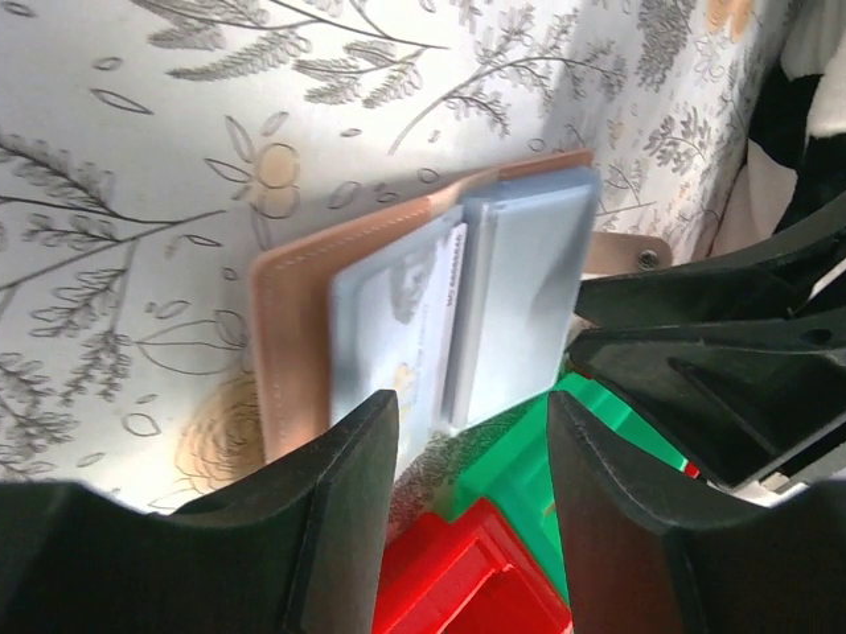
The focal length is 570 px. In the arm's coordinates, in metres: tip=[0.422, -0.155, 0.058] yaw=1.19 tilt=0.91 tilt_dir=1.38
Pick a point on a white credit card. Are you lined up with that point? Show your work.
White credit card: at (395, 289)
Spot straight below the gripper: (400, 350)
Gap right in the picture ≈ 0.001 m
Gap up in the picture ≈ 0.022 m
Picture right, in the arm's axes = (cos(yaw), sin(yaw)) = (cos(1.19), sin(1.19)) = (0.372, 0.928)
Picture up, in the arm's axes = (-sin(yaw), cos(yaw)) = (-0.928, 0.372)
Move = gap right · picture right + gap up · picture up = 0.001 · (0.372, 0.928) + 0.022 · (-0.928, 0.372) = (-0.020, 0.009) m
New position = tip + move = (0.422, -0.155) + (-0.020, 0.009) = (0.402, -0.146) m
Length of the move = √((-0.020)² + 0.009²) = 0.022 m
Lined up (within 0.02 m)? 0.022 ≥ 0.02, so no
